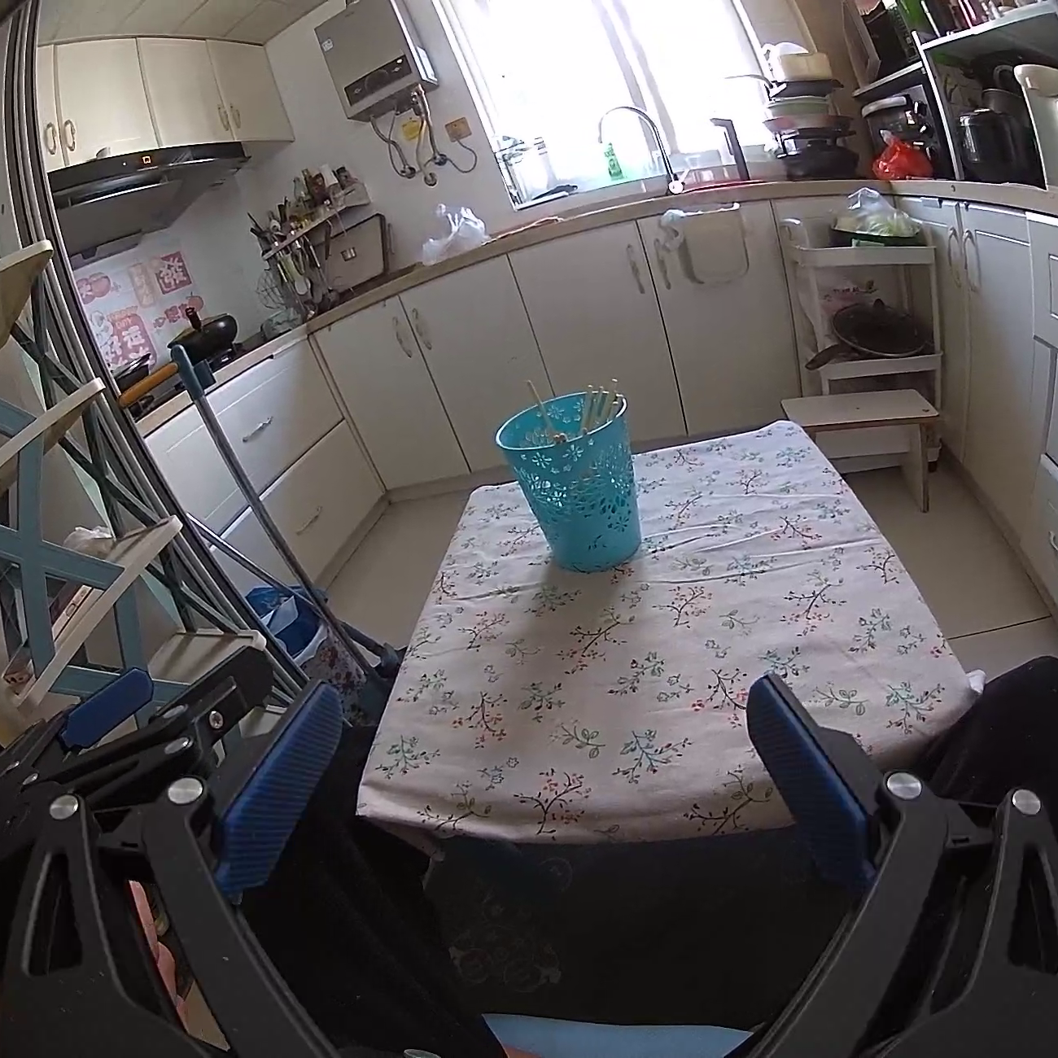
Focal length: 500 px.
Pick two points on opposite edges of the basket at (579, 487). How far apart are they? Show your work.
Real size ~ 19.6 cm
Opposite edges: (558, 397), (578, 571)
Apparent size = sqrt((578 - 558)**2 + (571 - 397)**2) = 175 px
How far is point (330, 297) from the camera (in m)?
1.750
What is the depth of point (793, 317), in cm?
116.6
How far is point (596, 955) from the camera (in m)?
0.529
